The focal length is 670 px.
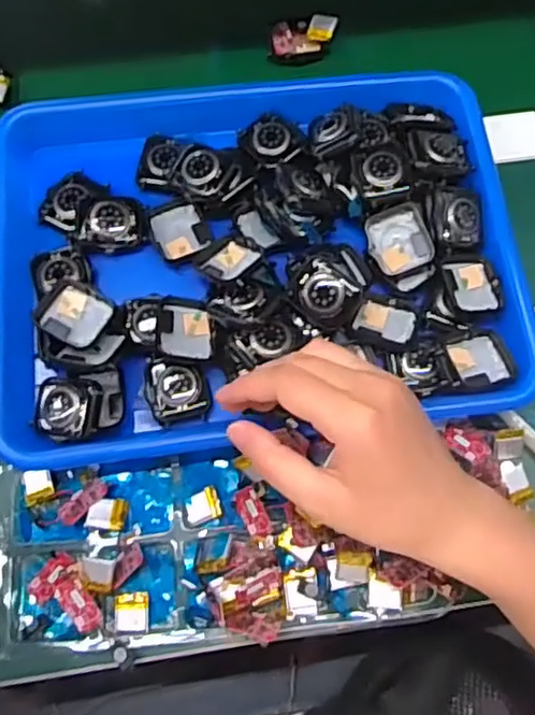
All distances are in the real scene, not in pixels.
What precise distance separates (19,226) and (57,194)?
0.032 meters

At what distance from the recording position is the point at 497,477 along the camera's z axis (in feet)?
1.286

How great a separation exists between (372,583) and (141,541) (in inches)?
5.35

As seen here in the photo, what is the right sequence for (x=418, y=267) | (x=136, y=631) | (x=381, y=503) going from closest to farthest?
1. (x=381, y=503)
2. (x=136, y=631)
3. (x=418, y=267)

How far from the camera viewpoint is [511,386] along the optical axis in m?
0.389

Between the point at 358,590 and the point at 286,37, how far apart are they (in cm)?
39.8

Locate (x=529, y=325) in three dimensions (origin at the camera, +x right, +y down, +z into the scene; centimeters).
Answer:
(15.9, -2.0, 40.0)

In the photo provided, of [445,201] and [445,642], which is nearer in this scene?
[445,201]

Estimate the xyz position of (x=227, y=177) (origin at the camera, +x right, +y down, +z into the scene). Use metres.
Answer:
(-0.026, -0.116, 0.435)

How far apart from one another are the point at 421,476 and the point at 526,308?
15.6 cm

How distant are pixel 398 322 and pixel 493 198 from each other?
0.342 feet

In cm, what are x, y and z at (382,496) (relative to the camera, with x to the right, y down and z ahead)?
(5.3, 6.4, 30.5)

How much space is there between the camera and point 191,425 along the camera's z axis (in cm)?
40.9

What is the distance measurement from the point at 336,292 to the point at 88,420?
0.164 metres

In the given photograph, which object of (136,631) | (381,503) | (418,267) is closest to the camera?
(381,503)

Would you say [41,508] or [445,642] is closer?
[41,508]

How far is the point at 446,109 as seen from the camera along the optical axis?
45.8 centimetres

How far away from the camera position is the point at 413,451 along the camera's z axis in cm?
30.3

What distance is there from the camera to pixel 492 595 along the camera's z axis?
0.337 metres

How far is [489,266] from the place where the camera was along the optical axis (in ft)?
1.381

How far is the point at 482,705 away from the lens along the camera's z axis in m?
0.449

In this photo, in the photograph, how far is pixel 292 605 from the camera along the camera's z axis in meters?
0.381

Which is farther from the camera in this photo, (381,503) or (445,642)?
(445,642)
